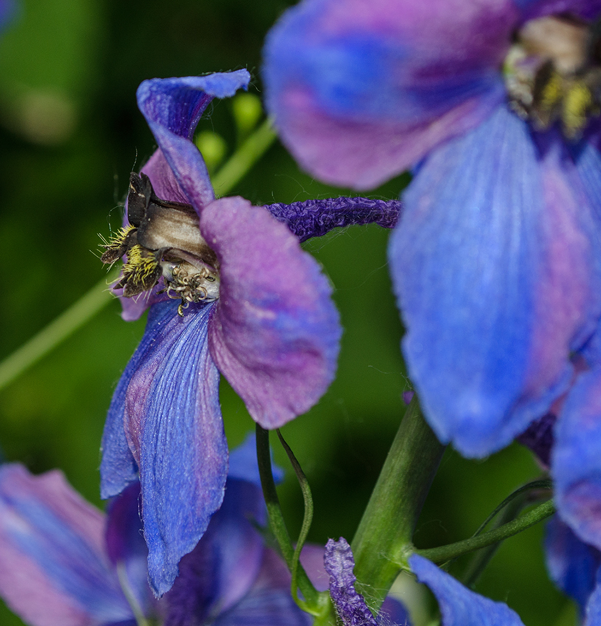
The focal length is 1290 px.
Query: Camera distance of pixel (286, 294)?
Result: approximately 3.1 inches
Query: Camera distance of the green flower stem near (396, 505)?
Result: approximately 3.7 inches
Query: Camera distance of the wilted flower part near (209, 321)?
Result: approximately 3.5 inches
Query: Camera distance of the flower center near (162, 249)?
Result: approximately 3.7 inches
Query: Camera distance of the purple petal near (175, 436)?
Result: approximately 3.5 inches
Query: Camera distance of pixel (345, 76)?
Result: approximately 3.1 inches
